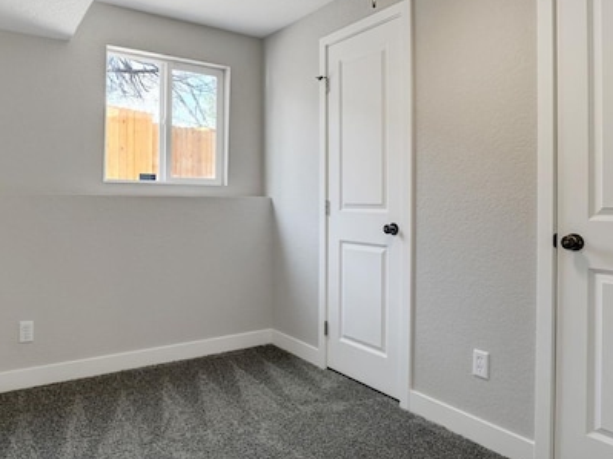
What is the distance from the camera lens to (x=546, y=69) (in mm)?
1952

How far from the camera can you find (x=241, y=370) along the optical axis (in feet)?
10.0

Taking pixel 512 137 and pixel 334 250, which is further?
pixel 334 250

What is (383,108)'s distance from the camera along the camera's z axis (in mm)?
2693

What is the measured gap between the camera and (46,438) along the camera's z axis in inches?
83.2

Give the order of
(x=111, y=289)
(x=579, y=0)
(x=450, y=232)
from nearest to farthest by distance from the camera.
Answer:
(x=579, y=0) → (x=450, y=232) → (x=111, y=289)

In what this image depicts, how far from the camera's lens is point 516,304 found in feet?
6.99

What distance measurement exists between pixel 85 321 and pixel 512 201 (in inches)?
100.0

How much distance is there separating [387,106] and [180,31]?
5.60 ft

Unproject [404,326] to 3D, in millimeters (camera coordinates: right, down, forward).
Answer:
(524, 522, 2595)

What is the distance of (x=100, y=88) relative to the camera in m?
2.96

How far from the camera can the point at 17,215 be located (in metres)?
2.59

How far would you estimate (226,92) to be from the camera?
3547 mm

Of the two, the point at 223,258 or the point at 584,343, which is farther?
the point at 223,258

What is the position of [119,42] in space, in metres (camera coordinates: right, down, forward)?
(-1.30, -1.29, 3.02)

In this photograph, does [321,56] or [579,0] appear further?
[321,56]

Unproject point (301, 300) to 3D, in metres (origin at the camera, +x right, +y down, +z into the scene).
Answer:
(-0.05, 0.51, 3.41)

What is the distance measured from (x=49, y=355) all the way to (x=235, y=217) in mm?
1532

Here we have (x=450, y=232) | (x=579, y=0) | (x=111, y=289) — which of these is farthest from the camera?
(x=111, y=289)

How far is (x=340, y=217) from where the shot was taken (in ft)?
9.93

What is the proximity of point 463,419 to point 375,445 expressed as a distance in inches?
18.2

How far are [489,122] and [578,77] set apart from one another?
40cm

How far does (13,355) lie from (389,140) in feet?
8.32
